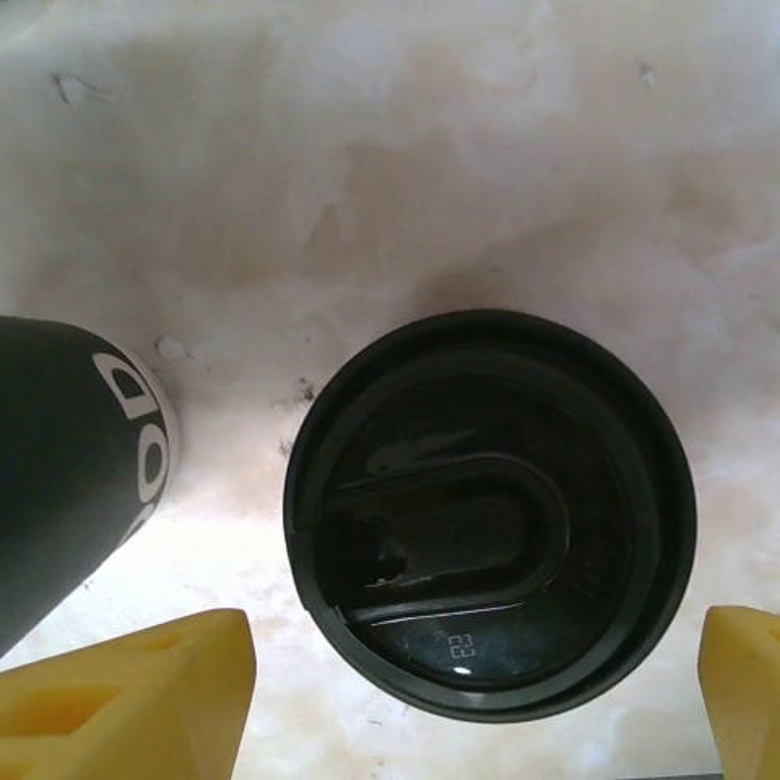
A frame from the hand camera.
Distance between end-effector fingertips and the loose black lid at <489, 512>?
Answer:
about 5 centimetres
